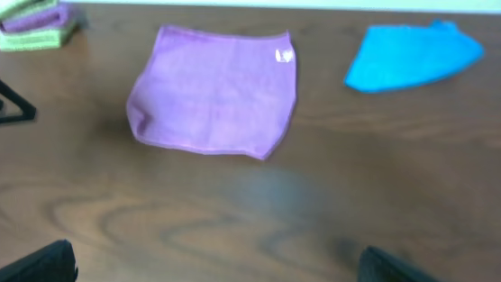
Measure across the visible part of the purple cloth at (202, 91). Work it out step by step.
Actual size ~ 30.1 cm
Edges: (134, 88), (294, 97)
Apparent size = sqrt((294 - 134)**2 + (97 - 88)**2) = 160 px
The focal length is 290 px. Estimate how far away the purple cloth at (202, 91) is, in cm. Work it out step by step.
Distance = focal length * actual size / apparent size = 290 * 30.1 / 160 = 54.6 cm
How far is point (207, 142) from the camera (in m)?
0.479
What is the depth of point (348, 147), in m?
0.450
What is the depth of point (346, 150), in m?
0.448
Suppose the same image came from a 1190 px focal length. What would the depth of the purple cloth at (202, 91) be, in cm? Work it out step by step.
Distance = focal length * actual size / apparent size = 1190 * 30.1 / 160 = 223.9 cm
